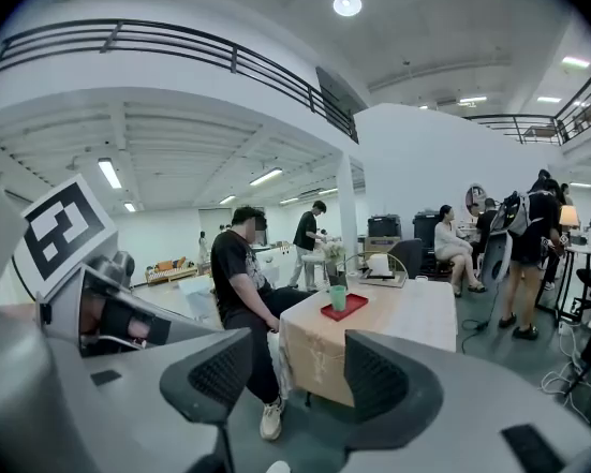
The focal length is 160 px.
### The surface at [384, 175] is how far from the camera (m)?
3.06

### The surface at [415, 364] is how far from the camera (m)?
0.04

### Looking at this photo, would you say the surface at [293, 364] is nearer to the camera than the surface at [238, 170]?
yes

